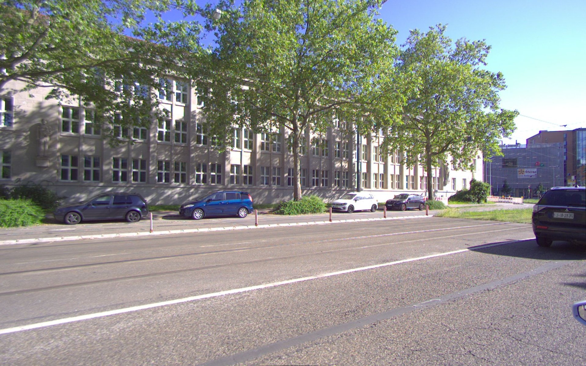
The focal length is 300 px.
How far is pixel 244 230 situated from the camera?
11824 millimetres

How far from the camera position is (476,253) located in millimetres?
7458

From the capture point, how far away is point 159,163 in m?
30.1

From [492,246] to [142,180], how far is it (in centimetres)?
2529

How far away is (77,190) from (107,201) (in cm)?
1031

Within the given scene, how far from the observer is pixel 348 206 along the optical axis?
2363cm

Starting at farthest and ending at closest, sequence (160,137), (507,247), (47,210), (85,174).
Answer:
1. (160,137)
2. (85,174)
3. (47,210)
4. (507,247)

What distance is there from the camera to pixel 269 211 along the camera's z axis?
2151 cm

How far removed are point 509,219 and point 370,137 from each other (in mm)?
24718

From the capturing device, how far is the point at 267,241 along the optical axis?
923 cm

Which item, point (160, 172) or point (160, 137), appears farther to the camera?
point (160, 137)

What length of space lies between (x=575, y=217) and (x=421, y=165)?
32943 mm

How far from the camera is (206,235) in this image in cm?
1040

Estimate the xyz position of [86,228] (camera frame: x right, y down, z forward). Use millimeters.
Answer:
(-9156, 1823, 13198)

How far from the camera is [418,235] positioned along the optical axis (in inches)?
415

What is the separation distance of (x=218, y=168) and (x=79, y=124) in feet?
47.3

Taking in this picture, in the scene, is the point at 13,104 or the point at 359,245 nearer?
the point at 359,245

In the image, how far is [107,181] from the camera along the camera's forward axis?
941 inches

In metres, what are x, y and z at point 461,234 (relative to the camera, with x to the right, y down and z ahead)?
(5.92, 1.68, 10.68)

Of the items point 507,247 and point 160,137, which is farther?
point 160,137

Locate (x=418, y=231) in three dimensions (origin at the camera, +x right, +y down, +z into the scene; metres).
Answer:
(4.73, 1.71, 11.51)

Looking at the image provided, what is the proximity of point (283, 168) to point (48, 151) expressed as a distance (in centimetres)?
1982

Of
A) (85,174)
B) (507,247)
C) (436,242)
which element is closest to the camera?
(507,247)
